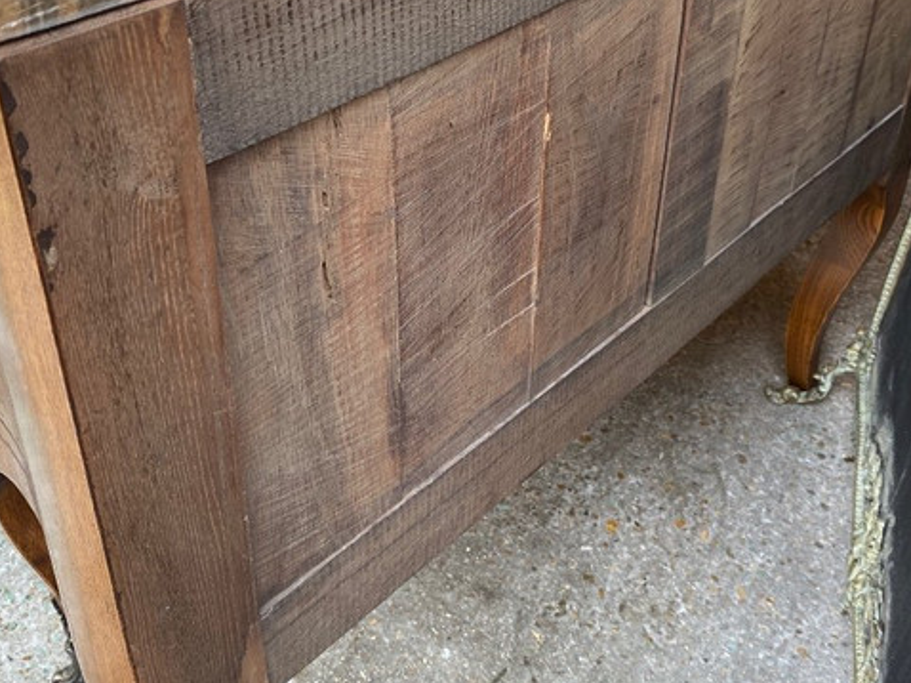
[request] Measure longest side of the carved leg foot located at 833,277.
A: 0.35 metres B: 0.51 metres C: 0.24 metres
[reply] C
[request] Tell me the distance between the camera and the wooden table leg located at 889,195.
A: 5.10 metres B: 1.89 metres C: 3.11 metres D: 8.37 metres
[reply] B
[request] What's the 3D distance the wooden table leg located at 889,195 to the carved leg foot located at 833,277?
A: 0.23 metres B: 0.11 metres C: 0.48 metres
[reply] B
